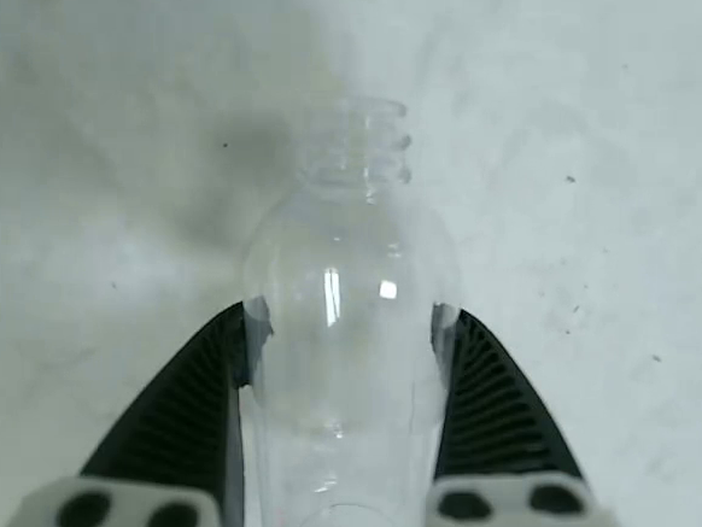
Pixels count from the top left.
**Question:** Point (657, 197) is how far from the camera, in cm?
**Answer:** About 14.2 centimeters from the camera.

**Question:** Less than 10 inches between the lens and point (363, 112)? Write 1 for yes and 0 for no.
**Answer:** 1

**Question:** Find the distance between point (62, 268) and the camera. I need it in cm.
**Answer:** 13.9 centimeters or so.

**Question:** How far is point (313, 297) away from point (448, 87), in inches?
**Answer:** That's roughly 2.4 inches.

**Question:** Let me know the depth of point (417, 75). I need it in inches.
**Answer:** Close to 5.0 inches.

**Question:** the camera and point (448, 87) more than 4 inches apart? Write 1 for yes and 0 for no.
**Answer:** 1

